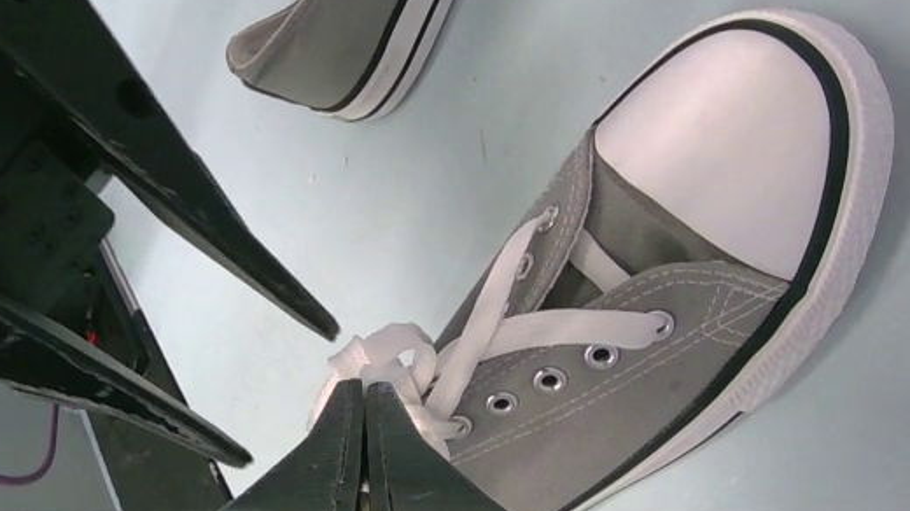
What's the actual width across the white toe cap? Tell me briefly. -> About 0.056 metres across.
